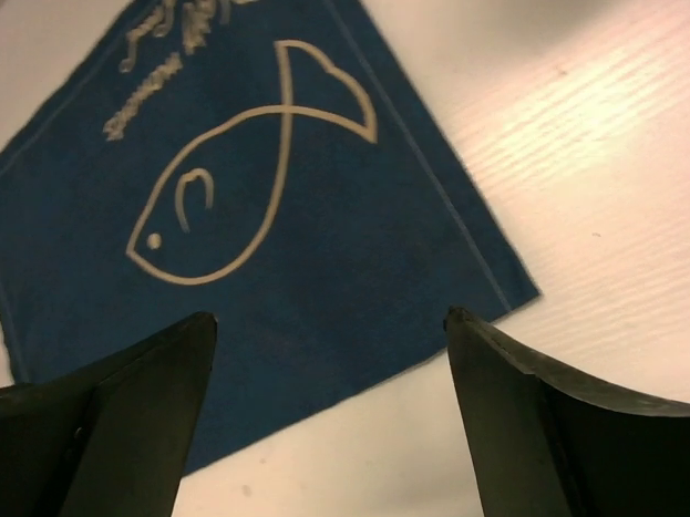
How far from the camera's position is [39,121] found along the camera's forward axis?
418 mm

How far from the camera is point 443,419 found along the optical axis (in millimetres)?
239

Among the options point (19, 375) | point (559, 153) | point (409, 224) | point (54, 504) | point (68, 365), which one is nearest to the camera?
point (54, 504)

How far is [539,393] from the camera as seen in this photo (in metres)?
0.078

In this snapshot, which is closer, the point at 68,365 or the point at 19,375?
the point at 68,365

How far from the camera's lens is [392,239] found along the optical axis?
0.834ft

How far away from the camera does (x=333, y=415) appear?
0.881ft

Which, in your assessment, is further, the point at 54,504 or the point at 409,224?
the point at 409,224

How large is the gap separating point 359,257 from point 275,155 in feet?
0.304

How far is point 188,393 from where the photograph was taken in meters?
0.122

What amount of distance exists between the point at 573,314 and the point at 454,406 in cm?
7.8

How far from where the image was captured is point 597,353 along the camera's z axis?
0.209 metres

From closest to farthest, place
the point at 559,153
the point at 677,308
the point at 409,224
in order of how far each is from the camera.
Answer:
the point at 677,308 < the point at 559,153 < the point at 409,224

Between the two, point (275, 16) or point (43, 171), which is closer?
point (275, 16)

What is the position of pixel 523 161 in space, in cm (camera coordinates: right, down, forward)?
(9.3, -5.1, 22.8)

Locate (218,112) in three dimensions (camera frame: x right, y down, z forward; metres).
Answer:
(-0.091, -0.105, 0.314)

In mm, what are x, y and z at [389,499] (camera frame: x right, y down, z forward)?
(26, 140, 251)

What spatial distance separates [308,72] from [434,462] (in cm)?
25.0

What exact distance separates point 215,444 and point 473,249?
222 mm

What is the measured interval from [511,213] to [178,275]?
0.235 m

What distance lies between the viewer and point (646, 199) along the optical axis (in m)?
0.203

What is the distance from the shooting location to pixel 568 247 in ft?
0.711

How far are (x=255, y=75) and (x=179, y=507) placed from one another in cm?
31.9
